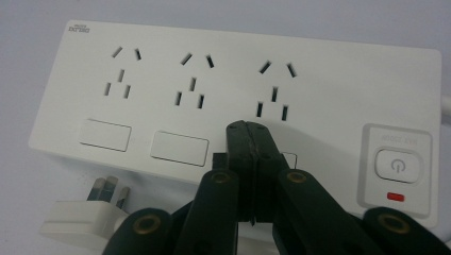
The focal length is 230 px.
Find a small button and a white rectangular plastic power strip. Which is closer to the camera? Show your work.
Small button: at (398, 165), depth ≈ 10.2 cm
White rectangular plastic power strip: at (152, 85), depth ≈ 13.0 cm
Comparison: 10.2 < 13.0
Closer to the camera: small button
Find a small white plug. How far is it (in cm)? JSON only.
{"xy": [82, 223], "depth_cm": 10.9}
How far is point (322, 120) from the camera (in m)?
0.113
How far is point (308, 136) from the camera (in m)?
0.112
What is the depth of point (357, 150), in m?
0.108
